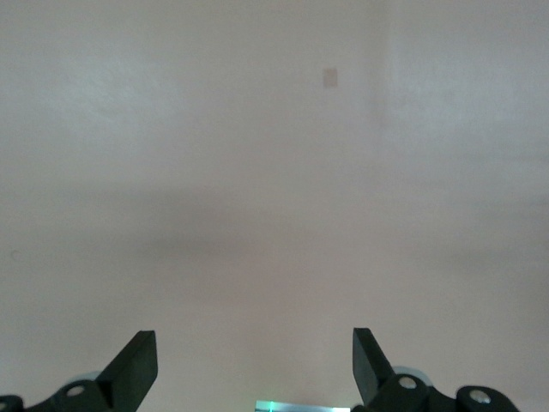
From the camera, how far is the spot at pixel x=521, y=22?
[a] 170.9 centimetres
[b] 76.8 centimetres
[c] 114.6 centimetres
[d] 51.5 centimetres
[d]
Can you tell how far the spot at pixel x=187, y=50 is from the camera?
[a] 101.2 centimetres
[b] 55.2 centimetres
[b]
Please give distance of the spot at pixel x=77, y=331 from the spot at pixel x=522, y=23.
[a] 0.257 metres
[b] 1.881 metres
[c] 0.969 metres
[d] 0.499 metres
[c]
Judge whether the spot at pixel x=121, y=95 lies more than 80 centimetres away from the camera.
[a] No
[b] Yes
[a]
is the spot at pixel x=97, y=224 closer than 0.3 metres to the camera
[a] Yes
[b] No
[b]
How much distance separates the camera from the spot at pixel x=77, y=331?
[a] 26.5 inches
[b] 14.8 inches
[a]
